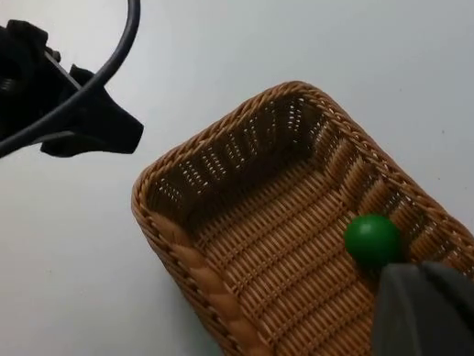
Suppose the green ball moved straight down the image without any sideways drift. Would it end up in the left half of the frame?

no

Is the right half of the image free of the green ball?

no

